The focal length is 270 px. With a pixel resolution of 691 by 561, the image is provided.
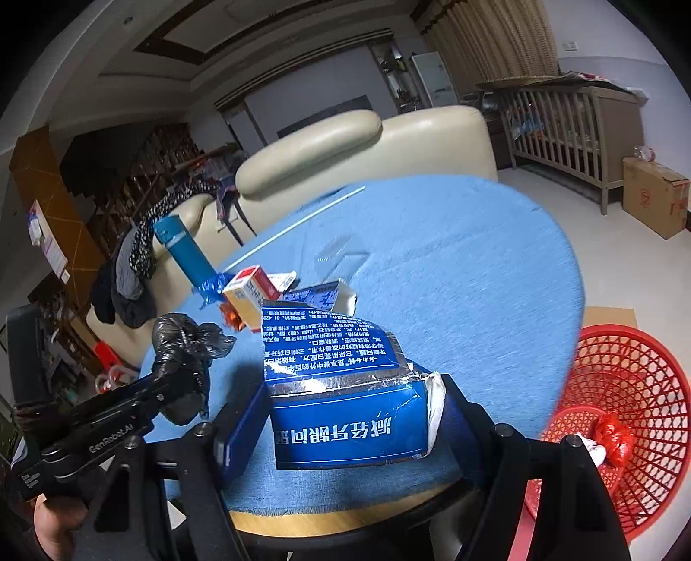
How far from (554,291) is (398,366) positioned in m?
0.216

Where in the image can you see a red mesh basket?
(621, 414)

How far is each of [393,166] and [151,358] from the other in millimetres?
856

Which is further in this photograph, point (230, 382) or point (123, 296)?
point (123, 296)

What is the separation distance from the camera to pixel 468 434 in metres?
0.073

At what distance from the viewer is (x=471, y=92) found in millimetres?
2577

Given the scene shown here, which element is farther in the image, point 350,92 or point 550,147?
point 350,92

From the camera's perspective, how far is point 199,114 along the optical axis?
3330mm

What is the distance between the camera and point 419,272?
326 mm

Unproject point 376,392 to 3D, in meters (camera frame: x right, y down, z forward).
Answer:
(0.011, 0.035, 0.101)

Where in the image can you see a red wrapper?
(614, 437)

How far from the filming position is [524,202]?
35.8cm

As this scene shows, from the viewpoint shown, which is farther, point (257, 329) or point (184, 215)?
point (184, 215)

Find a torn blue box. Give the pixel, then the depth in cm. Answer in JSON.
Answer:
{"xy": [341, 397], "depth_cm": 10.2}

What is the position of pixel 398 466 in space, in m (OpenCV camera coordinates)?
(0.035, 0.116, 0.163)

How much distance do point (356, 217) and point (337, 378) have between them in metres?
0.519

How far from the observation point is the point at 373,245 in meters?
0.433

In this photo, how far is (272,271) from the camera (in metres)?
0.526

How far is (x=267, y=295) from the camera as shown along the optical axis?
348 mm

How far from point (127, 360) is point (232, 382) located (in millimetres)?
1999
